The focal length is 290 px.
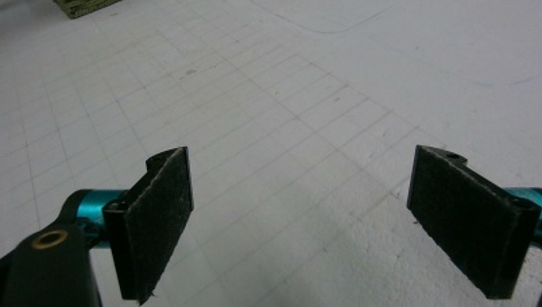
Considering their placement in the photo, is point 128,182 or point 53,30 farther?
point 53,30

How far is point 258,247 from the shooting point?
5.72 inches

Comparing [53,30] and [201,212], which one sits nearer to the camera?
[201,212]

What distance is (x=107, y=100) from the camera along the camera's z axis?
24.0 centimetres

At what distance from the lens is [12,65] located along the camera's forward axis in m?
0.302

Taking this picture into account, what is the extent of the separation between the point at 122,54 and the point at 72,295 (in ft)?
0.964

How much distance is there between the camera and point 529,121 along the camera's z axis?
172 mm

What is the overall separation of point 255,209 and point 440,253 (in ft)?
0.297

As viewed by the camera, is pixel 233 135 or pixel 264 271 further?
pixel 233 135

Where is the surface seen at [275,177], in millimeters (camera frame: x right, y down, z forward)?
(3, 14, 171)

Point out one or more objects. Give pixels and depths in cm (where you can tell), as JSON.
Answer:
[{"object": "white grid mat", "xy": [287, 112], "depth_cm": 20.4}, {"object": "basket", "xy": [92, 0]}]

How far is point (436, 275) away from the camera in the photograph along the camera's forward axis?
12.7 centimetres

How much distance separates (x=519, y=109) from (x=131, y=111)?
0.265 m

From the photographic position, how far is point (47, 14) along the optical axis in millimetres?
384

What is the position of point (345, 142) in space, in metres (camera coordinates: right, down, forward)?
(0.046, -0.007, 0.181)

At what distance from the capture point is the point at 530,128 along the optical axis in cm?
16.9

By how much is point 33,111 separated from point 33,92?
0.106 feet

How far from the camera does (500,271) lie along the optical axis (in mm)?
67
